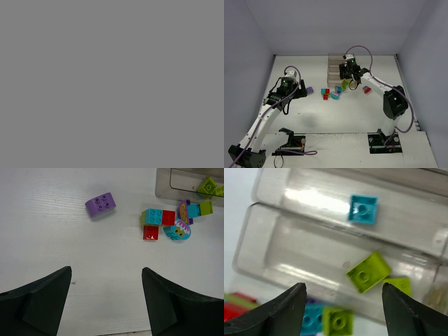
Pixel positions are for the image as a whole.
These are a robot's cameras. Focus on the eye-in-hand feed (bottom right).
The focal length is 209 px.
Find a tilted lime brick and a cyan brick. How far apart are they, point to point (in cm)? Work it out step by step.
Tilted lime brick: pixel (368, 271), depth ≈ 24.6 cm
Cyan brick: pixel (362, 209), depth ≈ 24.3 cm
Gap in the image plane ≈ 7.3 cm
Depth gap = 24.6 − 24.3 = 0.3 cm
Distance = √(gap in the image plane² + depth gap²) = √(7.3² + 0.3²) = 7.3 cm
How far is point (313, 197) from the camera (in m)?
0.276
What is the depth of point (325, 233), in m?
0.274
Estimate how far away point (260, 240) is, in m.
0.287
